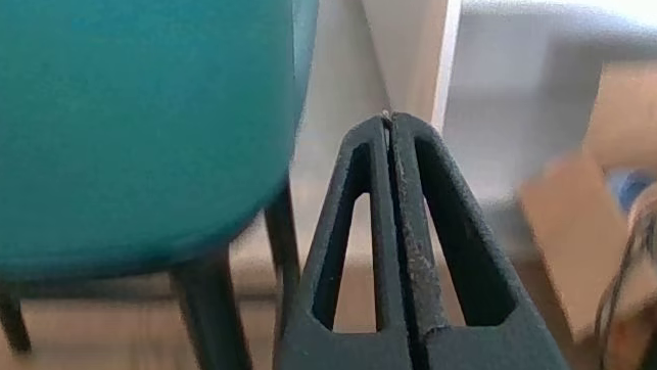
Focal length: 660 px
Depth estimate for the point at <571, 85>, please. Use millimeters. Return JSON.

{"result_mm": 1004}

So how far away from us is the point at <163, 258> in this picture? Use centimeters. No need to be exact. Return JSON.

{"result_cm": 33}

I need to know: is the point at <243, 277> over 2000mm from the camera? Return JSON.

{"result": false}

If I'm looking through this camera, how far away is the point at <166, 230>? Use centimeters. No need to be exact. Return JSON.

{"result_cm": 32}

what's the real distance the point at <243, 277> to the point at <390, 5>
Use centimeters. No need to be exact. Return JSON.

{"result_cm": 63}

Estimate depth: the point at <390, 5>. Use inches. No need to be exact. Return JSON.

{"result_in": 52}

